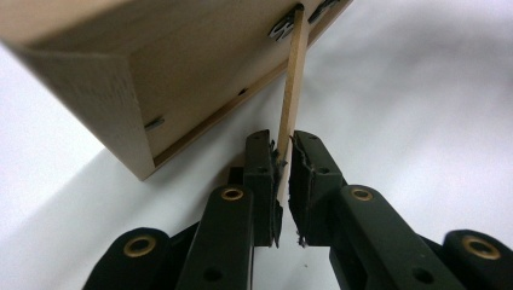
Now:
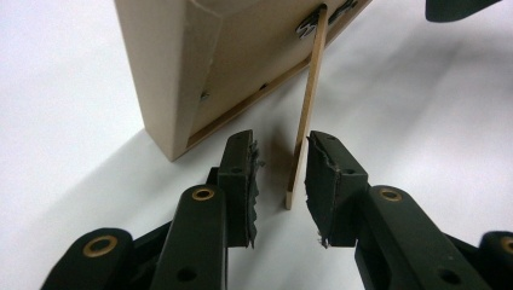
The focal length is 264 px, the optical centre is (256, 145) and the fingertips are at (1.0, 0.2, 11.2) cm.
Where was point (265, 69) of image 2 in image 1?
[239, 76]
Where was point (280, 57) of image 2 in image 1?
[255, 62]
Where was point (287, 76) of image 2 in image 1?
[270, 78]
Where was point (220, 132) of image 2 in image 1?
[196, 145]
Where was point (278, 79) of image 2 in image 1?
[260, 81]
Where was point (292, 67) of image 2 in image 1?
[273, 68]
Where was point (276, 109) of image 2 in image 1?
[262, 111]
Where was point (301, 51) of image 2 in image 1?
[281, 52]
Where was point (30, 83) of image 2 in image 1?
out of view
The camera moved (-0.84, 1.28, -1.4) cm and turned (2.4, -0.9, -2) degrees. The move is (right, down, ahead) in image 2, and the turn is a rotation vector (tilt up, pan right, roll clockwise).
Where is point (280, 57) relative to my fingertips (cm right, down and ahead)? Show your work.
Match in image 1: (255, 62)
Lens distortion: small
Corrected for the turn = (255, 62) rotated by (-2.4, 0.9, 2) degrees = (262, 74)
Shift in x = 262 - 280 = -18 px
Pixels from centre = 262 - 256 = 6 px
Depth = (focal length · move right - pixels from centre · move ahead) / shift = (264 · (-0.84) - 6 · (-1.4)) / (-18) = (-221.76 - (-8.4)) / (-18) = -213.36 / (-18) = 11.9 cm
Right of the camera = (x - centre x) · depth / focal length = (280 - 256) · 11.9 / 264 = 1.1 cm
Down from the camera = (y - centre y) · depth / focal length = (57 - 145) · 11.9 / 264 = -4.0 cm
Offset = (right, down, depth) - fingertips = (1.1, -4.0, 11.9) - (1.0, 0.2, 11.2) = (0.1, -4.2, 0.7) cm
Is that point where the fingertips would close? no
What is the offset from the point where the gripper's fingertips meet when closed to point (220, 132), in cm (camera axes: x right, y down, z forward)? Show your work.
Match in image 1: (196, 145)
Lens distortion: small
Corrected for the turn = (196, 145) rotated by (-2.4, 0.9, 2) degrees = (200, 154)
Shift in y = 154 - 132 = 22 px
Pixels from centre = 154 - 145 = 9 px
Depth = (focal length · move down - pixels from centre · move ahead) / shift = (264 · 1.28 - 9 · (-1.4)) / 22 = (337.92 - (-12.6)) / 22 = 350.52 / 22 = 15.9 cm
Right of the camera = (x - centre x) · depth / focal length = (220 - 256) · 15.9 / 264 = -2.2 cm
Down from the camera = (y - centre y) · depth / focal length = (132 - 145) · 15.9 / 264 = -0.8 cm
Offset = (right, down, depth) - fingertips = (-2.2, -0.8, 15.9) - (1.0, 0.2, 11.2) = (-3.2, -1.0, 4.7) cm
Is that point where the fingertips would close? no
